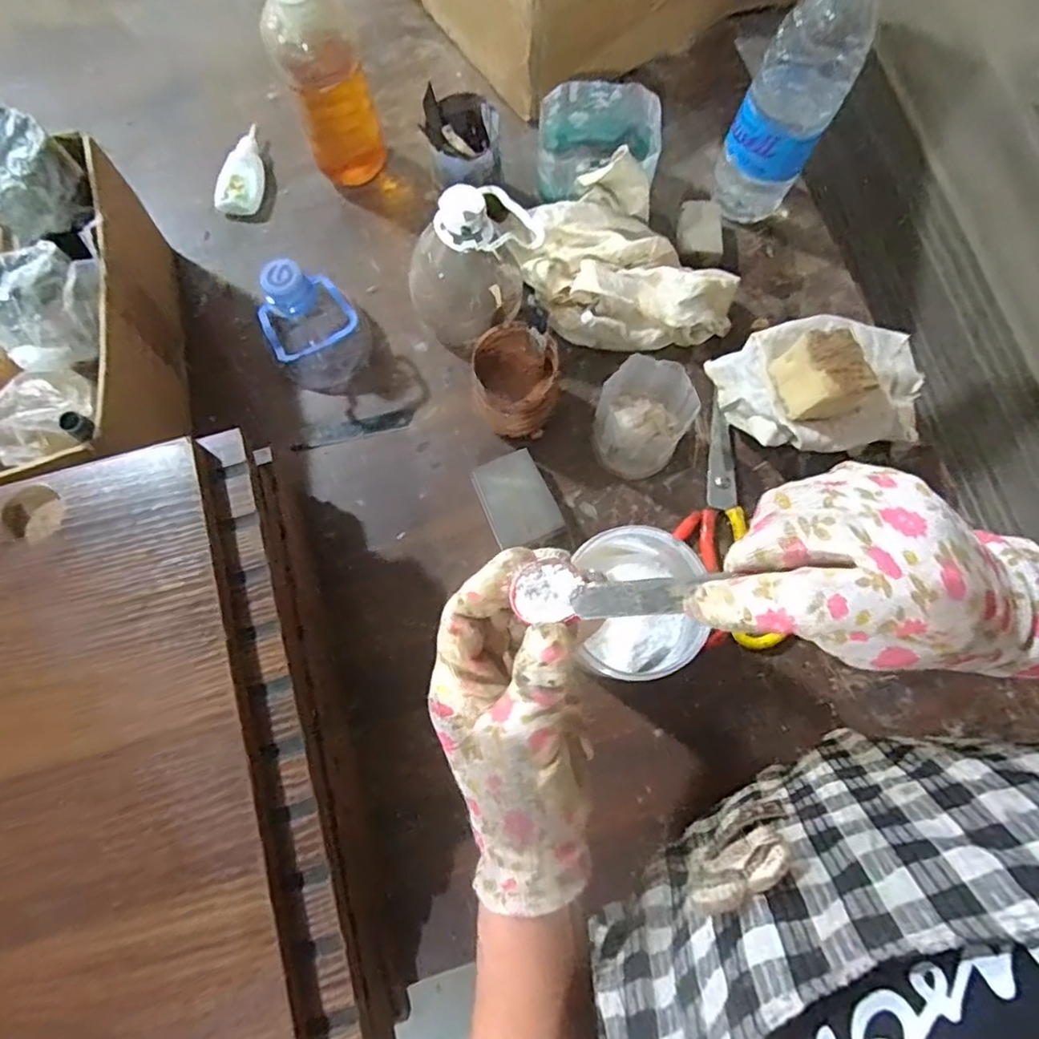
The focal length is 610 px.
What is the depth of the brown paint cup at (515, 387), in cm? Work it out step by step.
Endpoints: (515, 320), (515, 439)
Actual span ≈ 9.4 cm
Apparent span = 439 - 320 = 119 px
Distance = focal length * actual span / apparent span = 610 * 9.4 / 119 = 48.2 cm
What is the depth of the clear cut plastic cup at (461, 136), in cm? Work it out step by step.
Endpoints: (461, 92), (461, 184)
Actual span ≈ 7.7 cm
Apparent span = 184 - 92 = 92 px
Distance = focal length * actual span / apparent span = 610 * 7.7 / 92 = 51.1 cm
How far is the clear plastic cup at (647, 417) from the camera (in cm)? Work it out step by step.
Endpoints: (638, 353), (638, 480)
Actual span ≈ 9.8 cm
Apparent span = 480 - 353 = 127 px
Distance = focal length * actual span / apparent span = 610 * 9.8 / 127 = 47.1 cm
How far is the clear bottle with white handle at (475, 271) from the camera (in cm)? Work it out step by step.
Endpoints: (508, 194), (436, 338)
Actual span ≈ 12.7 cm
Apparent span = sqrt((508 - 436)^2 + (338 - 194)^2) = 161 px
Distance = focal length * actual span / apparent span = 610 * 12.7 / 161 = 48.1 cm
